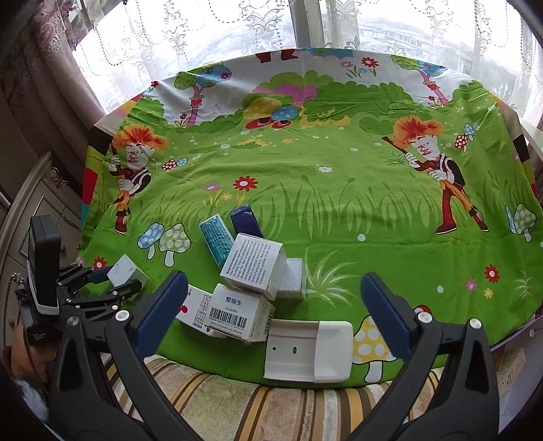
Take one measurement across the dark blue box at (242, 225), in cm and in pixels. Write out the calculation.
True size ≈ 3.0 cm
Edge pixels: (234, 229), (256, 220)
Size in pixels = √((256 - 234)² + (229 - 220)²) = 24 px
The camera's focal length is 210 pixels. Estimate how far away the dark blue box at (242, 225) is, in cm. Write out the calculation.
Distance = focal length × true size / size in pixels = 210 × 3.0 / 24 = 26.2 cm
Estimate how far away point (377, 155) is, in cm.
31.7
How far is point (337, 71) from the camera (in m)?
0.397
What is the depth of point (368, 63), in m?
0.380
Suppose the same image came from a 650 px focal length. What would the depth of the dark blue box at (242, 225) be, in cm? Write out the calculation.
Distance = focal length × true size / size in pixels = 650 × 3.0 / 24 = 81.2 cm
